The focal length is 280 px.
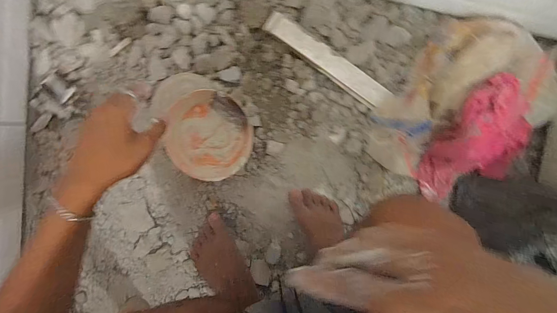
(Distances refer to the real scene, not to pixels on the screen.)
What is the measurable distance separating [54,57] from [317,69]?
1.771 ft

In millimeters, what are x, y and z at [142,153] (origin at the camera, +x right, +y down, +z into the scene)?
(-163, -4, 331)

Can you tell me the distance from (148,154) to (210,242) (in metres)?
0.349

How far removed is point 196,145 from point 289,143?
8.25 inches

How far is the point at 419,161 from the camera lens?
2.020 ft

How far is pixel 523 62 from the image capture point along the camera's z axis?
0.567 meters

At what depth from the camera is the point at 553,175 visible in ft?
1.944

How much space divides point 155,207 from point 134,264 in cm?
13.3

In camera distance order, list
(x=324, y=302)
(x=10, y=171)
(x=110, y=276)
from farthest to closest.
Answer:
(x=110, y=276) > (x=10, y=171) > (x=324, y=302)

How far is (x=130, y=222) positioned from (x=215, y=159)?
23.6 centimetres

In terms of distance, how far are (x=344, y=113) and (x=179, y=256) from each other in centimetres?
49.6

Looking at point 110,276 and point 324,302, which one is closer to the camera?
point 324,302

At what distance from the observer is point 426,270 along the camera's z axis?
0.580 ft

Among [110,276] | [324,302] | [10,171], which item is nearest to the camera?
[324,302]

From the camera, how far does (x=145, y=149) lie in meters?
0.336

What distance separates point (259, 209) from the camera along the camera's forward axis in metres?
0.649

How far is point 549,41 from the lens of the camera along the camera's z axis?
61.2cm

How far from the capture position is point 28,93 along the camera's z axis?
1.789ft

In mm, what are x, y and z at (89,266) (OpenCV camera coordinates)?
(-412, 239, 604)

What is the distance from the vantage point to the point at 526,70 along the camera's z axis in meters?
0.574

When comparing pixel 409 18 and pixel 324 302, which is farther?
pixel 409 18

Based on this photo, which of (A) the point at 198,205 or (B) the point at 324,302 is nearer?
(B) the point at 324,302

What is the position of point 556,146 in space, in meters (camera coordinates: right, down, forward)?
(0.590, -0.021, 0.589)
